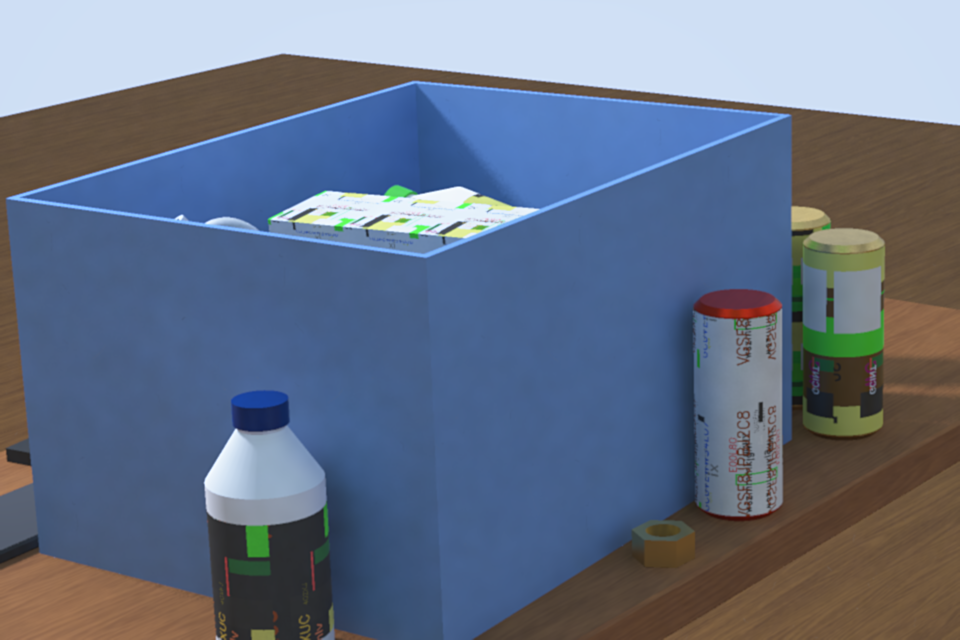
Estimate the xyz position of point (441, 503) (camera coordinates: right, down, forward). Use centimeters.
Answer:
(-2.0, 9.6, 122.7)

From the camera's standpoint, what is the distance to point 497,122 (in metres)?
1.628

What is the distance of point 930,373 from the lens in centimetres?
168.8

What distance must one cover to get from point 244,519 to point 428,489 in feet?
0.319

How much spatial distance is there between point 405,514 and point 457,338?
0.099 meters

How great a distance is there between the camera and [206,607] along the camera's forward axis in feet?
4.345

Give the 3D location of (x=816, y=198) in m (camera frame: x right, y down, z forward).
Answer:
(0.795, -0.287, 5.534)

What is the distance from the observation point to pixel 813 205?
17.939ft

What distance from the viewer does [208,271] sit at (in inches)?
50.22

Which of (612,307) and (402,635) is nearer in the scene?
(402,635)

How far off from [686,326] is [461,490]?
0.242 m

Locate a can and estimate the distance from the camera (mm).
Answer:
(738, 404), 1397 mm

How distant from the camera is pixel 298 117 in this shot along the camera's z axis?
5.106ft

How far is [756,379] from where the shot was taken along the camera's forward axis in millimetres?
1394

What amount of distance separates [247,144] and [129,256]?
0.748ft

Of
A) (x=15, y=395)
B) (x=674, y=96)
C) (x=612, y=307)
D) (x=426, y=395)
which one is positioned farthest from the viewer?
(x=674, y=96)

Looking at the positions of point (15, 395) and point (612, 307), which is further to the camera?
point (15, 395)

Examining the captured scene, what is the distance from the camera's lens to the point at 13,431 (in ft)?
13.408
